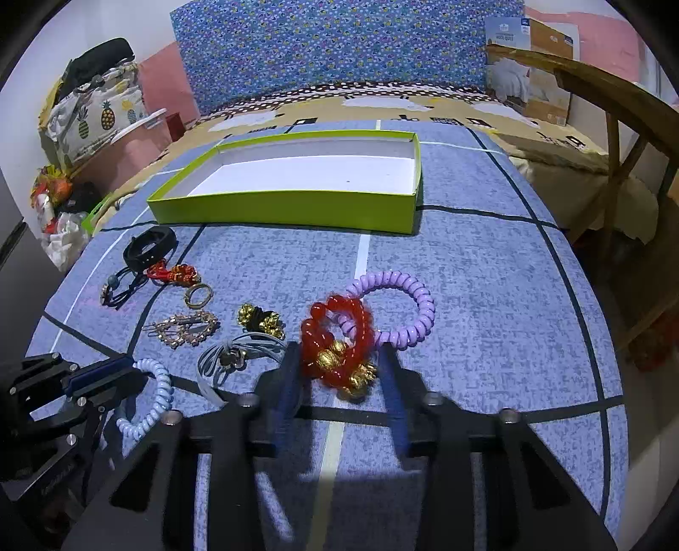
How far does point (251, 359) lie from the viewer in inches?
5.24

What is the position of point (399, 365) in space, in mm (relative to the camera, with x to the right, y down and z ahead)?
(24, 32, 98)

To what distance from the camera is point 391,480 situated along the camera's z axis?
0.282 ft

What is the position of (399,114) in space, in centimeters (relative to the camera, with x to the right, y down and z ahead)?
(19.0, -52.6, 66.7)

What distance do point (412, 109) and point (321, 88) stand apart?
64.1 cm

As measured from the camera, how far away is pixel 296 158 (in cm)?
30.1

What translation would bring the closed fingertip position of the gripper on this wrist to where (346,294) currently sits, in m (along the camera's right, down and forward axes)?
(0.004, -0.030, 0.025)

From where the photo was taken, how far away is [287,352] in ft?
0.355

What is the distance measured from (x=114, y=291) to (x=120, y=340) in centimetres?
7.3

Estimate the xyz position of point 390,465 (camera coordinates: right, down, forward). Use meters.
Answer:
(0.022, 0.077, 0.091)

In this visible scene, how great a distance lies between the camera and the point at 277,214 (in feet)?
0.650

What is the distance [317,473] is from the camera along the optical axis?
0.091m

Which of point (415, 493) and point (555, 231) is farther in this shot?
point (555, 231)

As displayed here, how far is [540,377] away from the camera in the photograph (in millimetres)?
103

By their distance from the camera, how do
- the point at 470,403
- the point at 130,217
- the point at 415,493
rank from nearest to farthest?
the point at 415,493 → the point at 470,403 → the point at 130,217

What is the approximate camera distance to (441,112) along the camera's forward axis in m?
0.688

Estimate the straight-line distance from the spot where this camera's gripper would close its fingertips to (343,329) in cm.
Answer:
1.4

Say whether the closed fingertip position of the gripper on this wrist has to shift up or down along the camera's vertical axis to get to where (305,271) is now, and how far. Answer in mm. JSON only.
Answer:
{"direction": "up", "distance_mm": 45}

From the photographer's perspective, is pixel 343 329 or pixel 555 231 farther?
pixel 555 231

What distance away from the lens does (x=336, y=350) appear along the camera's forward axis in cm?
11.6

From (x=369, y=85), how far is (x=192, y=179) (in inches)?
47.74

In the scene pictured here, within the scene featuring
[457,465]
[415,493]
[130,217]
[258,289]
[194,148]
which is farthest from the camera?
[194,148]

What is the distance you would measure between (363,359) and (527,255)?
14.9cm

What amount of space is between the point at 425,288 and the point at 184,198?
22.1 cm

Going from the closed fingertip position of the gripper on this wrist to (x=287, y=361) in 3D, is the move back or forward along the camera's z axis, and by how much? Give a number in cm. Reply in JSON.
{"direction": "back", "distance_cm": 2.8}

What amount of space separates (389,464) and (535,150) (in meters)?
0.704
